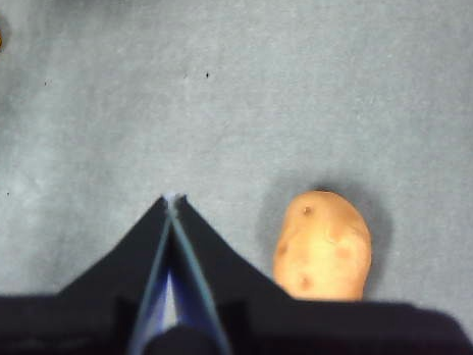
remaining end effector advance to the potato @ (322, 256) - 6 in
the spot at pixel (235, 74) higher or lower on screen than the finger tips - higher
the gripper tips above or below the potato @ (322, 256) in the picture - above
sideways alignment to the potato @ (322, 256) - 4 in right
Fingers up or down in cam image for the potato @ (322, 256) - down
